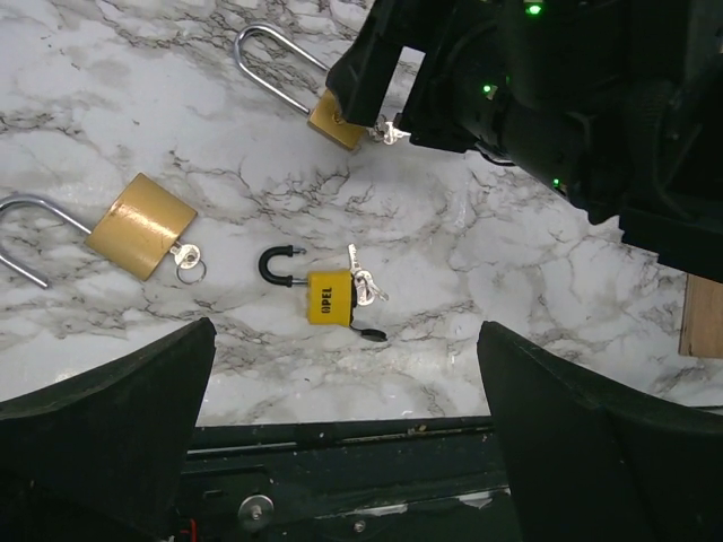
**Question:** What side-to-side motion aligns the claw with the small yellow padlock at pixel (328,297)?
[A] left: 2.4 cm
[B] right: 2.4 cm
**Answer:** A

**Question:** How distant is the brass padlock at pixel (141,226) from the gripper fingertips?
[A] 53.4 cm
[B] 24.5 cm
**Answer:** B

